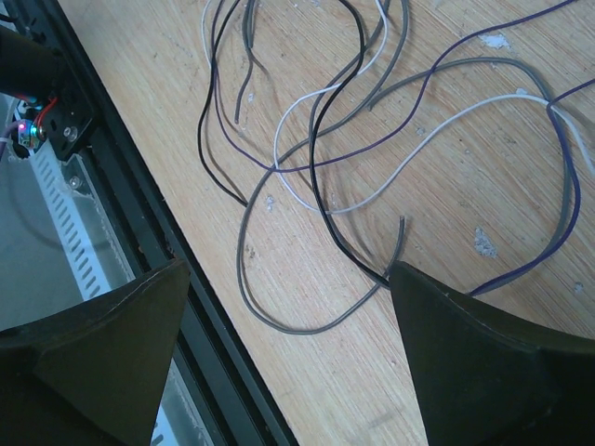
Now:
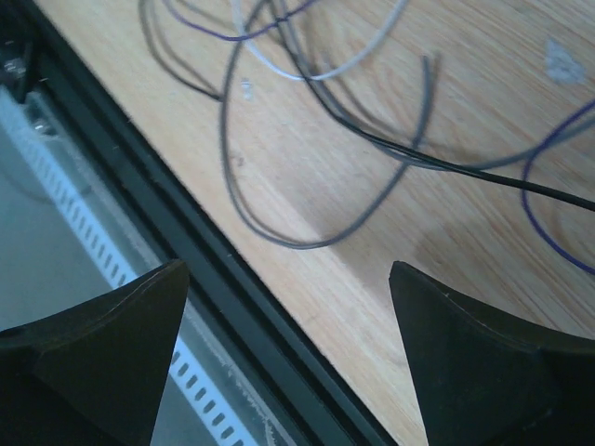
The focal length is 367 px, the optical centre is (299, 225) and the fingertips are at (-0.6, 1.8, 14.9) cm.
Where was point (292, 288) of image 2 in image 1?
[273, 365]
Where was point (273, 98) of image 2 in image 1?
[289, 215]
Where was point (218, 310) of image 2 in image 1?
[202, 376]
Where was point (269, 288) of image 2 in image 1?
[253, 362]
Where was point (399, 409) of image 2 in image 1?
out of view
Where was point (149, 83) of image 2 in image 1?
[188, 176]
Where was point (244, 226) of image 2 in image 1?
[243, 306]
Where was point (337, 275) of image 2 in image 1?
[313, 359]
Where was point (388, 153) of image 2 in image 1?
[367, 274]
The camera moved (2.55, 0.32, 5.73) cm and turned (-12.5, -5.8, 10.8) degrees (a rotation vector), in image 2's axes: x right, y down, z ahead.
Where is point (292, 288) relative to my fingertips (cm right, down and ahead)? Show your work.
Match in image 1: (273, 365)
Lens distortion: small
With the camera's turn undone = (273, 365) rotated by (12.5, 5.8, -10.8) degrees = (328, 278)
Disparity in x = 328 − 292 = 36 px
Pixels from centre = 328 − 299 = 29 px
Depth = (focal length × move right − pixels from centre × move ahead) ÷ disparity = (367 × 2.55 − 29 × 5.73) ÷ 36 = (935.85 − 166.17) ÷ 36 = 769.68 ÷ 36 = 21.4 cm
Right of the camera = (x − centre x) × depth ÷ focal length = (292 − 299) × 21.4 ÷ 367 = -0.4 cm
Down from the camera = (y − centre y) × depth ÷ focal length = (288 − 225) × 21.4 ÷ 367 = 3.7 cm
From the fingertips = (right, down, depth) − fingertips = (-0.4, 3.7, 21.4) − (-0.6, 1.8, 14.9) = (0.2, 1.9, 6.5) cm
Is that point where the fingertips would close? no
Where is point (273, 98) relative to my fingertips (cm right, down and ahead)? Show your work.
Match in image 1: (289, 215)
Lens distortion: small
With the camera's turn undone = (289, 215) rotated by (12.5, 5.8, -10.8) degrees = (317, 132)
Disparity in x = 317 − 273 = 44 px
Pixels from centre = 317 − 299 = 18 px
Depth = (focal length × move right − pixels from centre × move ahead) ÷ disparity = (367 × 2.55 − 18 × 5.73) ÷ 44 = (935.85 − 103.14) ÷ 44 = 832.71 ÷ 44 = 18.9 cm
Right of the camera = (x − centre x) × depth ÷ focal length = (273 − 299) × 18.9 ÷ 367 = -1.3 cm
Down from the camera = (y − centre y) × depth ÷ focal length = (98 − 225) × 18.9 ÷ 367 = -6.5 cm
From the fingertips = (right, down, depth) − fingertips = (-1.3, -6.5, 18.9) − (-0.6, 1.8, 14.9) = (-0.7, -8.3, 4.0) cm
Is that point where the fingertips would close? no
